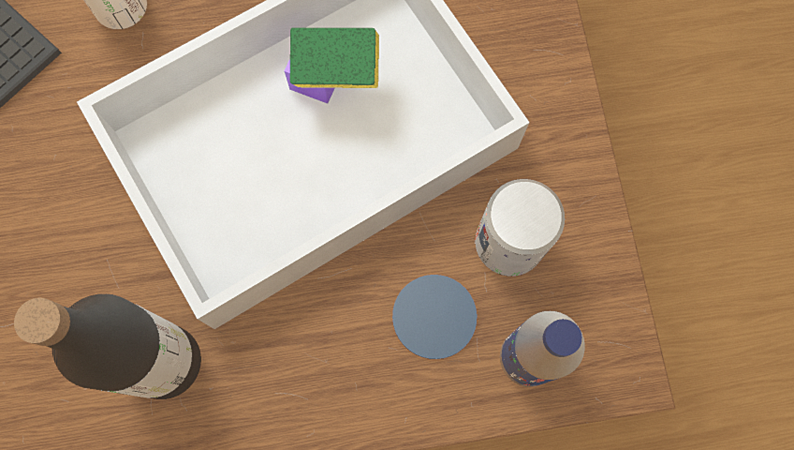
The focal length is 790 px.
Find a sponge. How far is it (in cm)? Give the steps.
Position in the image: (334, 57)
Opposite edges: (290, 57), (378, 58)
Size in the image = √((378 − 290)² + (58 − 57)²) = 88 px
Real size ≈ 9.0 cm
Distance = focal length × real size ÷ size in the image = 790 × 9.0 ÷ 88 = 80.8 cm
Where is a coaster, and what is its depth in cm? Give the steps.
Position in the image: (434, 317)
Opposite edges: (392, 316), (476, 316)
Size in the image = 476 − 392 = 84 px
Real size ≈ 8.7 cm
Distance = focal length × real size ÷ size in the image = 790 × 8.7 ÷ 84 = 81.8 cm
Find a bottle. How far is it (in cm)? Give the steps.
Position in the image: (542, 349)
Opposite edges: (527, 321), (556, 379)
Size in the image = √((556 − 527)² + (379 − 321)²) = 65 px
Real size ≈ 5.5 cm
Distance = focal length × real size ÷ size in the image = 790 × 5.5 ÷ 65 = 66.8 cm
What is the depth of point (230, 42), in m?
0.846
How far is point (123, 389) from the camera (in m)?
0.655
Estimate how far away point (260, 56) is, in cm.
89.7
